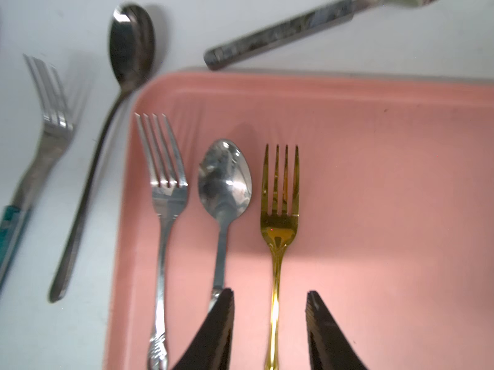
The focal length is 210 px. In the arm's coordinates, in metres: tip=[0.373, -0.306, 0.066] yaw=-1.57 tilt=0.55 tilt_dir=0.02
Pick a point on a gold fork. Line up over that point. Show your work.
Gold fork: at (278, 225)
Going straight down, the gripper lands at: (272, 263)
Gap right in the picture ≈ 0.004 m
Gap up in the picture ≈ 0.025 m
Picture right, in the arm's axes = (cos(yaw), sin(yaw)) = (cos(-1.57), sin(-1.57)) = (0.001, -1.000)
Picture up, in the arm's axes = (-sin(yaw), cos(yaw)) = (1.000, 0.001)
Move = gap right · picture right + gap up · picture up = 0.004 · (0.001, -1.000) + 0.025 · (1.000, 0.001) = (0.025, -0.004) m
Target = tip + move = (0.373, -0.306) + (0.025, -0.004) = (0.398, -0.310) m
Length of the move = √(0.025² + (-0.004)²) = 0.025 m
Lined up already (within 0.02 m)? 0.025 ≥ 0.02, so no
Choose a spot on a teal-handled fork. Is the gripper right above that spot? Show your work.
Teal-handled fork: at (57, 129)
Going straight down, the gripper lands at: (272, 263)
Gap right in the picture ≈ -0.169 m
Gap up in the picture ≈ 0.094 m
Picture right, in the arm's axes = (cos(yaw), sin(yaw)) = (cos(-1.57), sin(-1.57)) = (0.001, -1.000)
Picture up, in the arm's axes = (-sin(yaw), cos(yaw)) = (1.000, 0.001)
Move = gap right · picture right + gap up · picture up = -0.169 · (0.001, -1.000) + 0.094 · (1.000, 0.001) = (0.094, 0.169) m
Target = tip + move = (0.373, -0.306) + (0.094, 0.169) = (0.467, -0.137) m
Length of the move = √(0.094² + 0.169²) = 0.193 m
Lined up (within 0.02 m)? 0.193 ≥ 0.02, so no
